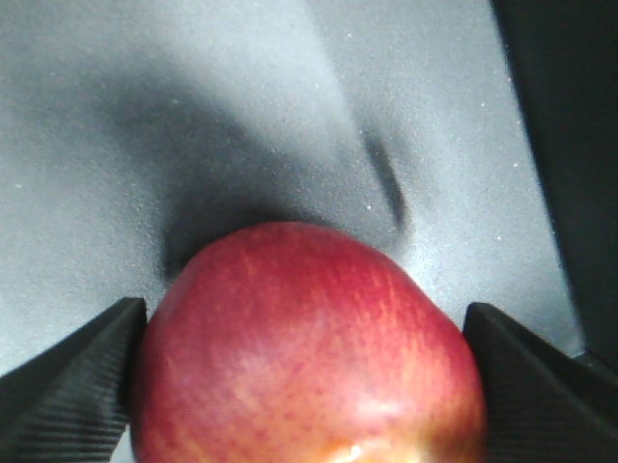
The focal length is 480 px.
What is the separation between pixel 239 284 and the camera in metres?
0.094

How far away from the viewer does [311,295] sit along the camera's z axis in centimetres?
9.0

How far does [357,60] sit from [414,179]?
0.120 feet

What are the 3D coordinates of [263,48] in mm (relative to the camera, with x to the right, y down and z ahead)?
(-11, -39, 114)

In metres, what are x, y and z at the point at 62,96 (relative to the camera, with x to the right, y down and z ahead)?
(-0.057, -0.027, 0.111)

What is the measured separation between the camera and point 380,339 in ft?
0.288

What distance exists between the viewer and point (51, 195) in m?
0.118

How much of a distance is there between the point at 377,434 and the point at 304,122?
0.074m

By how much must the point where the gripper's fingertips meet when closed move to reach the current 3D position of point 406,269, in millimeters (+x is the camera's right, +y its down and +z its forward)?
(29, -13, 26)

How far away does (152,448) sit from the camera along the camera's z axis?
0.088 meters

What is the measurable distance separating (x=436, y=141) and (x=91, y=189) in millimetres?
90

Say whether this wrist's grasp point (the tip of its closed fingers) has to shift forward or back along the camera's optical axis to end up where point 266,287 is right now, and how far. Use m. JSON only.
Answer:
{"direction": "back", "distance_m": 0.029}

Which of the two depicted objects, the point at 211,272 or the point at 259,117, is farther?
the point at 259,117

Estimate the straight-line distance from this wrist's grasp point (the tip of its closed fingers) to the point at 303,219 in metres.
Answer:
0.031

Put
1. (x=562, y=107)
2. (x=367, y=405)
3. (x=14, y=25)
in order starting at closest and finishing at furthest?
(x=367, y=405), (x=14, y=25), (x=562, y=107)

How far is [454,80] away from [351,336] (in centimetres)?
7.6

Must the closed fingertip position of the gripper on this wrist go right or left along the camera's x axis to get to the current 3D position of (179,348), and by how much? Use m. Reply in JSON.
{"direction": "left", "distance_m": 0.025}

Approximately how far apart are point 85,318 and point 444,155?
10.8 cm

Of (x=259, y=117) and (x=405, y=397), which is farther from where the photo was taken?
(x=259, y=117)

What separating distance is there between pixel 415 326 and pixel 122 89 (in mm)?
84

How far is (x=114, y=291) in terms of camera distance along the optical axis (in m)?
0.130

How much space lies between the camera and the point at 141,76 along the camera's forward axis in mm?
112

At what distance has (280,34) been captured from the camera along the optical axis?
0.114m

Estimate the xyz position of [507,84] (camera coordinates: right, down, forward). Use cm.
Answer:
(5.2, -3.5, 13.0)

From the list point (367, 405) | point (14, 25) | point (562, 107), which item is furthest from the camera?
point (562, 107)

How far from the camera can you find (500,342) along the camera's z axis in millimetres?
100

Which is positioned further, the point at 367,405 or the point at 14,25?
the point at 14,25
